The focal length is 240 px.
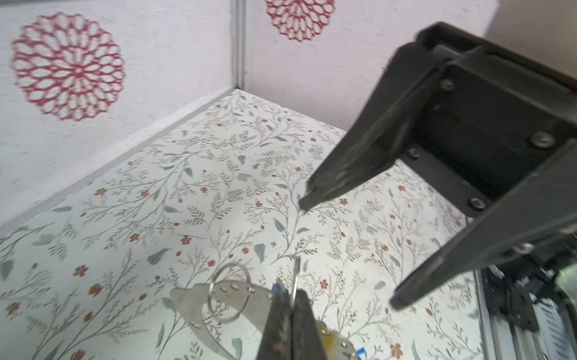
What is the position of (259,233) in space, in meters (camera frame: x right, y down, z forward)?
(-0.053, 0.089, 0.442)

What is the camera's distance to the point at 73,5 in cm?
37.5

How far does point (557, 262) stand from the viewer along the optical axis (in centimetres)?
36.9

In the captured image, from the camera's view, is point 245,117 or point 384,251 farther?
point 245,117

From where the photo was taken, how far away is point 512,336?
0.39 m

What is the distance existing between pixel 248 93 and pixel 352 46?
34.6 centimetres

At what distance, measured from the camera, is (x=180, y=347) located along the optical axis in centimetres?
31.6

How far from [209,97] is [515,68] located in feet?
2.47

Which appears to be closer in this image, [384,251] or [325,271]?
[325,271]

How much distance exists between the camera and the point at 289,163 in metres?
0.58

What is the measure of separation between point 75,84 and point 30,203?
0.685ft

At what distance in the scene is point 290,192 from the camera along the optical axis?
51.8 centimetres

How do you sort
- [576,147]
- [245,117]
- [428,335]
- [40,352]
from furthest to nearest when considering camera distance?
[245,117] → [428,335] → [40,352] → [576,147]

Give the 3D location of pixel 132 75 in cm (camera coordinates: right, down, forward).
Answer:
(-33.4, -21.2, 51.1)

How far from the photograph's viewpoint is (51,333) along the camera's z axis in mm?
307

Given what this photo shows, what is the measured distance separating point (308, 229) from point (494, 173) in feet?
1.19

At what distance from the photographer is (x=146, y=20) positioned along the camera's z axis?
0.49 meters

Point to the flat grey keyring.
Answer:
[227, 299]
